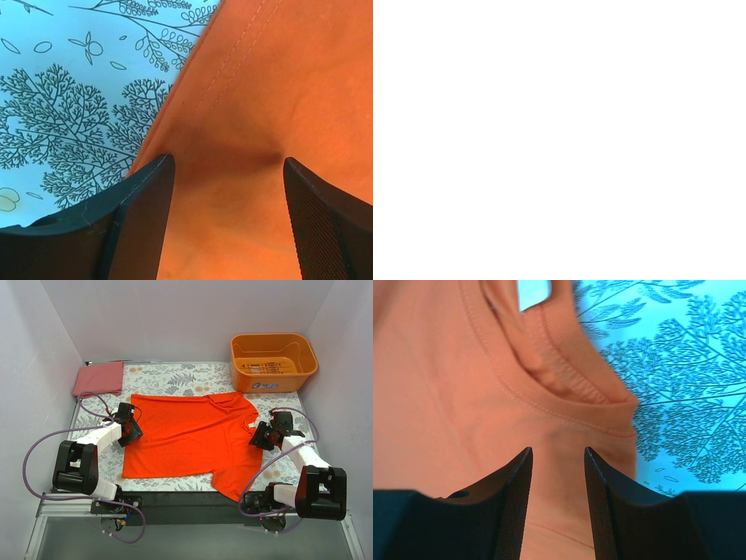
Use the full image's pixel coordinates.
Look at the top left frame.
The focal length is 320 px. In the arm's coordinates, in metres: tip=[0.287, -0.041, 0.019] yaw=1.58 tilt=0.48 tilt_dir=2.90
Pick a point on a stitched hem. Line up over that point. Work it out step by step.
Stitched hem: pixel (219, 64)
Going straight down, the gripper lands at: (224, 158)
Gap right in the picture ≈ -0.003 m
Gap up in the picture ≈ 0.046 m
Picture right, in the arm's axes = (cos(yaw), sin(yaw)) = (cos(1.58), sin(1.58)) = (-0.009, 1.000)
Picture up, in the arm's axes = (-sin(yaw), cos(yaw)) = (-1.000, -0.009)
Move = gap right × picture right + gap up × picture up = -0.003 × (-0.009, 1.000) + 0.046 × (-1.000, -0.009) = (-0.046, -0.003) m
Target = tip + move = (0.287, -0.041) + (-0.046, -0.003) = (0.241, -0.044) m
Distance to move = √((-0.046)² + (-0.003)²) = 0.046 m
Lined up before the move (within 0.02 m)? 0.046 ≥ 0.02, so no
